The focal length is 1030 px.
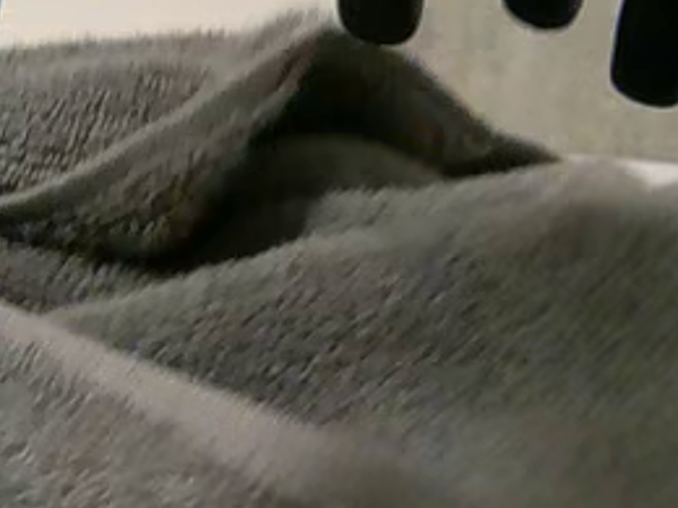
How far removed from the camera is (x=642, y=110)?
0.679 metres

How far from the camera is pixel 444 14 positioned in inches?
31.87

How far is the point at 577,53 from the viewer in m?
0.715

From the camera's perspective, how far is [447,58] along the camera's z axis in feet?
2.667
